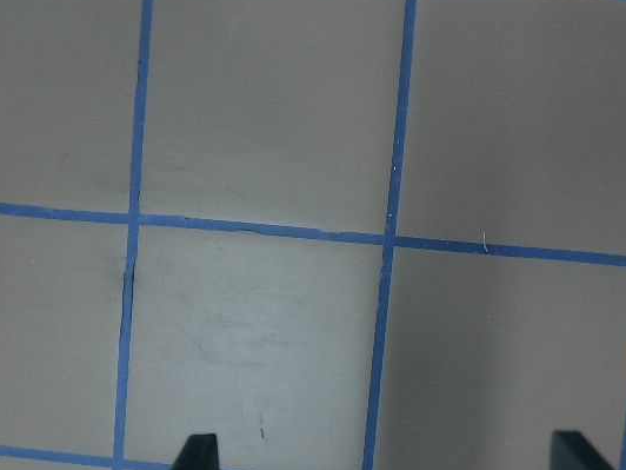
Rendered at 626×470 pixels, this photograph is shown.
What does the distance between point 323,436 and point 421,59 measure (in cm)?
36.3

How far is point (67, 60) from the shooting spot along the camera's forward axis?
1.709ft

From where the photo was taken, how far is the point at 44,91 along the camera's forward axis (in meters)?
0.524

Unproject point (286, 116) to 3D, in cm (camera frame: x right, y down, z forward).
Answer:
(-2.4, -11.0, 50.6)

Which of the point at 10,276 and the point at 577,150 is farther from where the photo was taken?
the point at 10,276

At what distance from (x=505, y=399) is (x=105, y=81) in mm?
477

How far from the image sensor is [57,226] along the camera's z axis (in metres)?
0.528

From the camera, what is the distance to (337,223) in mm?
506

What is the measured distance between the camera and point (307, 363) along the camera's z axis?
51.4 cm

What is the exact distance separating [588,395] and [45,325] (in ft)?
1.704

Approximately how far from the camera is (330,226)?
1.663 feet

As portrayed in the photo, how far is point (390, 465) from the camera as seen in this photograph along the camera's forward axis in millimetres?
511

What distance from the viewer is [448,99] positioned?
19.43 inches

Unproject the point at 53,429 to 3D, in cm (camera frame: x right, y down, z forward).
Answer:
(-25.1, 18.9, 53.6)

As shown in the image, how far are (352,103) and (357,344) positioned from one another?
224mm

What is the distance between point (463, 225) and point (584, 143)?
13.2cm

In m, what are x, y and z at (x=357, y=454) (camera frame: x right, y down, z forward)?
(0.042, 0.209, 0.513)

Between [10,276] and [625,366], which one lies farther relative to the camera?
[10,276]

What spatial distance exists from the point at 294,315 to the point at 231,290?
0.211 ft

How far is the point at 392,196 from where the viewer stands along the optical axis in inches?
19.73
